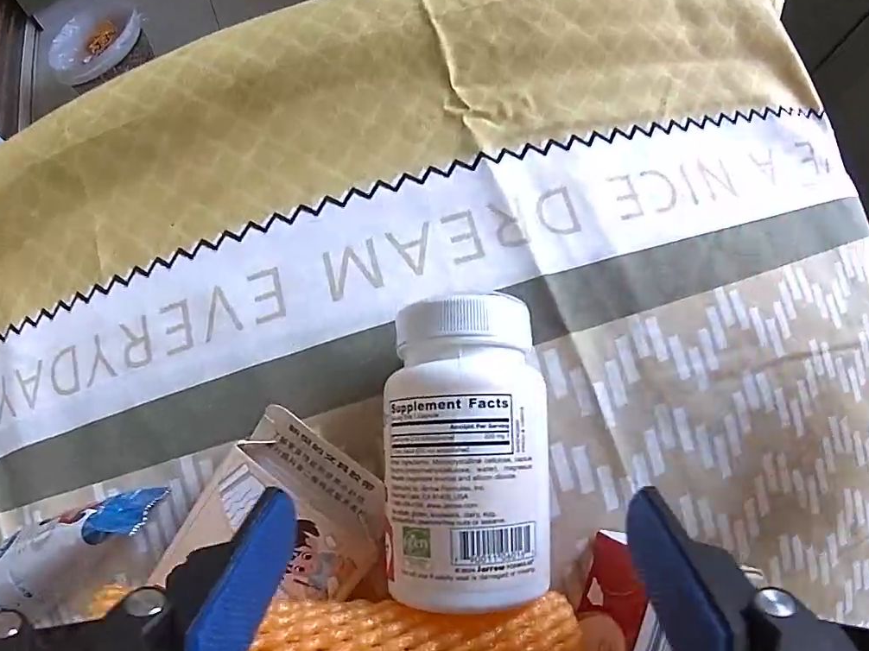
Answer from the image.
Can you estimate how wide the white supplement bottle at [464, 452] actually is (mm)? ~43 mm.
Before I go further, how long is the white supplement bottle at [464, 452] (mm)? ~82 mm.
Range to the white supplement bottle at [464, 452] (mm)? ~129 mm.
